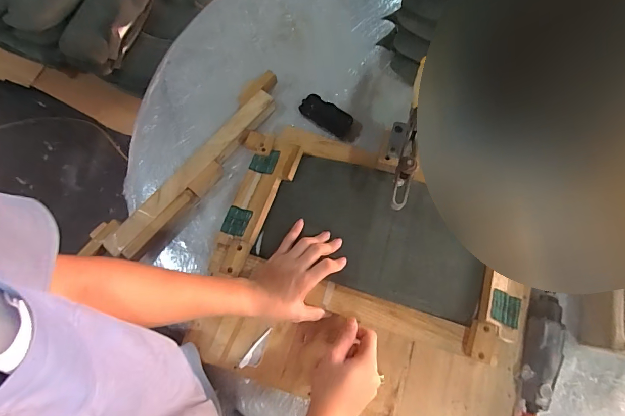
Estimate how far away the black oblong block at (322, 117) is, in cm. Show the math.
Edge pixels: (302, 100), (352, 133)
True span ≈ 12.1 cm
Span in the image = sqrt((352 - 302)^2 + (133 - 100)^2) = 60 px
Focal length ≈ 360 px
Depth = focal length * true span / span in the image = 360 * 12.1 / 60 = 72.6 cm
